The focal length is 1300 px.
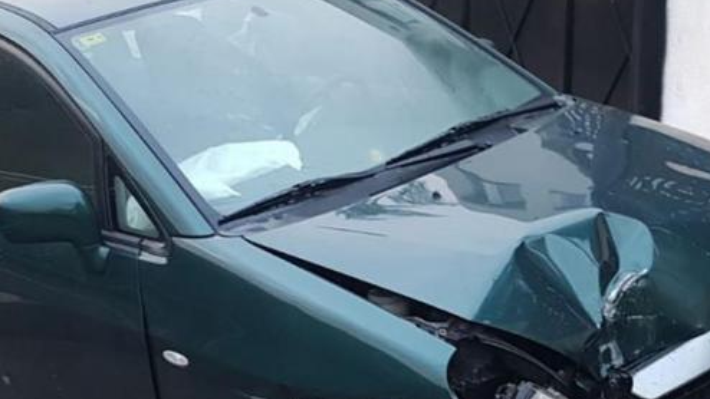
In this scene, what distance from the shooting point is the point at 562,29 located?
7.28 meters

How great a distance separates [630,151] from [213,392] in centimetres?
152

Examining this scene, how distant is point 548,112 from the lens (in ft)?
14.5

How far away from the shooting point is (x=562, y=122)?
430 cm

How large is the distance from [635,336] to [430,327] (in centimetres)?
50

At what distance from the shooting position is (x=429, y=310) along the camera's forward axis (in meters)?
3.15

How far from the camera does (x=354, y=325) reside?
3.12 m

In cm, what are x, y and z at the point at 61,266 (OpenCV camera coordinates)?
(-84, 19, 379)

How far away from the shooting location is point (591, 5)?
279 inches

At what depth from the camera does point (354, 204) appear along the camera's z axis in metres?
3.60

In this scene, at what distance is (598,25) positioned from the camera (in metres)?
7.07

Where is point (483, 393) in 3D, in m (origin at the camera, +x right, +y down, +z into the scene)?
(0.31, 0.46, 3.06)

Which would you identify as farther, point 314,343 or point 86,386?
point 86,386

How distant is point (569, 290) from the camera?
313 centimetres

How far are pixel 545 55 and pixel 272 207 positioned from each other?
4.17m

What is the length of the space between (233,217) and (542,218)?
0.84 meters

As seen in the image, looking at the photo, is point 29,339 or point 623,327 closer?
point 623,327

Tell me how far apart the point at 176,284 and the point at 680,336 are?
1322 mm

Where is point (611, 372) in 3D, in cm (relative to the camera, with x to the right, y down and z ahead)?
(61, 41, 304)

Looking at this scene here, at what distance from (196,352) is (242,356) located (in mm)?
175
